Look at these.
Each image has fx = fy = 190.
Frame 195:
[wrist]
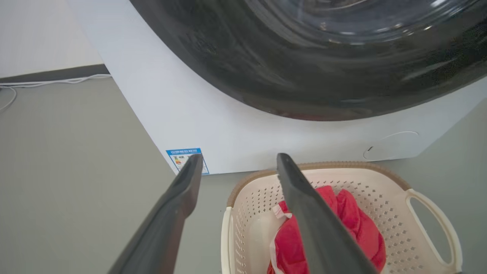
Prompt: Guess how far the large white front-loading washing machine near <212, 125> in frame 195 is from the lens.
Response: 34.4cm.

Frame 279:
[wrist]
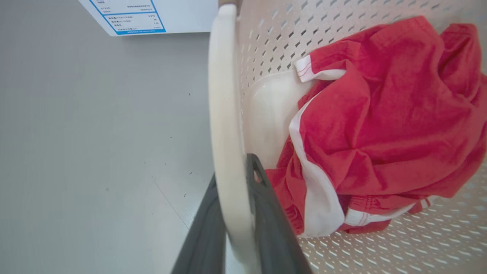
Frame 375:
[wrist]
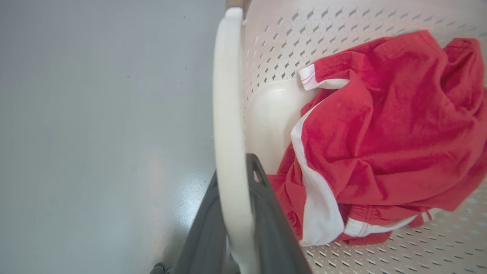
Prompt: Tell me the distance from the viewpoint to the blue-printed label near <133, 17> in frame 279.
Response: 24.1cm.

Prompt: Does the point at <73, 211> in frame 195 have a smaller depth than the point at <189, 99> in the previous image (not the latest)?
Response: No.

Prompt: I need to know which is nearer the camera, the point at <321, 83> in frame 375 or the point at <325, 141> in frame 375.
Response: The point at <325, 141> in frame 375.

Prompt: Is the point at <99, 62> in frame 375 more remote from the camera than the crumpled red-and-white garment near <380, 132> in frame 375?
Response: Yes.

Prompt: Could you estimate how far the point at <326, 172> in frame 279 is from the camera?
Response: 15.6cm.

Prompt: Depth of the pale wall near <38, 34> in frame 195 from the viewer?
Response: 79.2cm.

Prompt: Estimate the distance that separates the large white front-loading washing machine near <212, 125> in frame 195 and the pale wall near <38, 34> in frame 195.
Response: 106.8cm.

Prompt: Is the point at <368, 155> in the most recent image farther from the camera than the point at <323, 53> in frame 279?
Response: No.

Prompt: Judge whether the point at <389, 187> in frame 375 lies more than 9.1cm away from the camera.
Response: Yes.

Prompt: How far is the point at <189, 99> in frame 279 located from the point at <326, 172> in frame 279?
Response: 22.9cm.

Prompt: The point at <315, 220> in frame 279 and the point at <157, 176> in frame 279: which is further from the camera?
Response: The point at <157, 176> in frame 279.

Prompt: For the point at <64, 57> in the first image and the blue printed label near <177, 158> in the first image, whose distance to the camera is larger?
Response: The point at <64, 57> in the first image.

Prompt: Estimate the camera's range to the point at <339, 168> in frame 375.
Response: 15.3cm.

